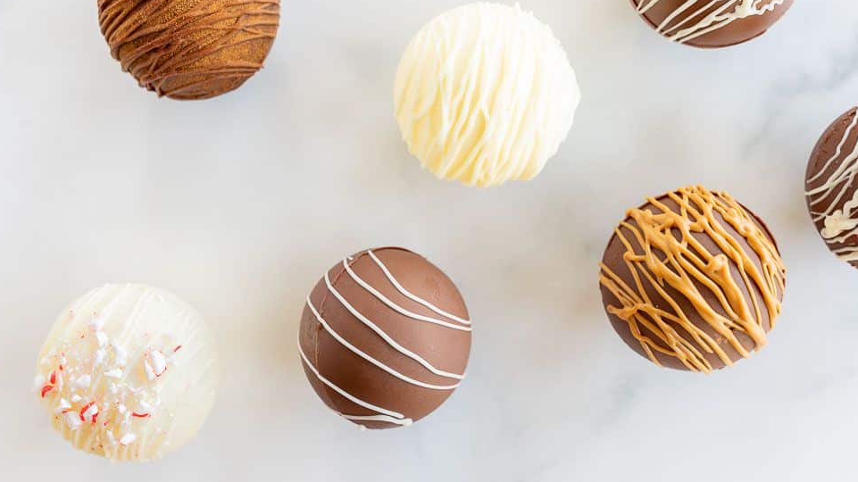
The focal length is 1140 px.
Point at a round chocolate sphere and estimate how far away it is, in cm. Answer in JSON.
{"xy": [128, 372], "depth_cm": 37.0}
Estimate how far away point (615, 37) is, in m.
0.42
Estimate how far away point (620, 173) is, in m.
0.41
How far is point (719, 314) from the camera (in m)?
0.36
